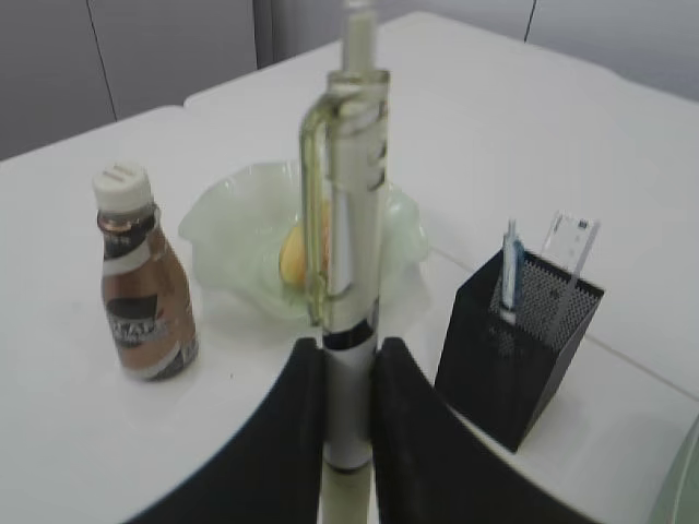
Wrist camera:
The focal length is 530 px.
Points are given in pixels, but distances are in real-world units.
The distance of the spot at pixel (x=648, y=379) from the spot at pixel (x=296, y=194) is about 36.5 centimetres.
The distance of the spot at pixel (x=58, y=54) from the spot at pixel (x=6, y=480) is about 101.5 centimetres.
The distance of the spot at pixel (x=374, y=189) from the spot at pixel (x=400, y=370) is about 3.4 centimetres.
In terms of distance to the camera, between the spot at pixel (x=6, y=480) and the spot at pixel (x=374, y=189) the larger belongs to the spot at pixel (x=6, y=480).
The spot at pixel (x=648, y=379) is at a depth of 44.5 centimetres.
